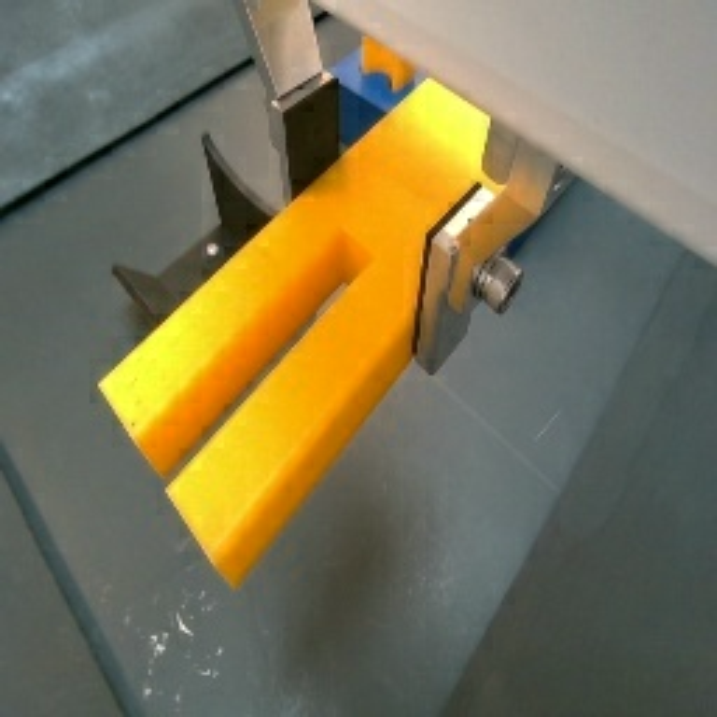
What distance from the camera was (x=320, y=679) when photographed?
243 mm

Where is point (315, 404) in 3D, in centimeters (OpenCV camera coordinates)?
(-0.9, 0.9, 11.5)

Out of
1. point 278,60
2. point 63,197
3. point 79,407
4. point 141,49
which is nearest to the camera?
point 278,60

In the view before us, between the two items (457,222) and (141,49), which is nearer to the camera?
(457,222)

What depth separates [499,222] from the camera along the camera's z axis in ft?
0.359

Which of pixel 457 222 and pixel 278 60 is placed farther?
pixel 278 60

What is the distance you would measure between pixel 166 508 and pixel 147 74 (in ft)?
1.257

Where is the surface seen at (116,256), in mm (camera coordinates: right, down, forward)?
(-214, -70, 396)

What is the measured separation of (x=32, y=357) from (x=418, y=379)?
0.307 metres

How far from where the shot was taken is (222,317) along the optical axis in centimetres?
13.0

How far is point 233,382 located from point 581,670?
0.186 metres

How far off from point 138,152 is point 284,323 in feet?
1.373

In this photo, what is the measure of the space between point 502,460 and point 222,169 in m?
0.273

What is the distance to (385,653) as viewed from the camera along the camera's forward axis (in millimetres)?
249

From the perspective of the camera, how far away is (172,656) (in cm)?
24.9

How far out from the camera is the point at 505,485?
29.5cm

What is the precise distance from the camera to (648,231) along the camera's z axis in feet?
1.337

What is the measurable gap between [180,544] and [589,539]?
0.246 meters

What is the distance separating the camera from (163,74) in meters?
0.492

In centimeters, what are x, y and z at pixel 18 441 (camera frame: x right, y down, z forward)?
(-24.0, 4.5, 31.2)

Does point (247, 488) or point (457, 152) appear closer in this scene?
point (247, 488)

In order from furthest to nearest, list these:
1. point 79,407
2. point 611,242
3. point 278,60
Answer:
point 611,242 → point 79,407 → point 278,60

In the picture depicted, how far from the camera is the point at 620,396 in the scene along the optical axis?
312mm
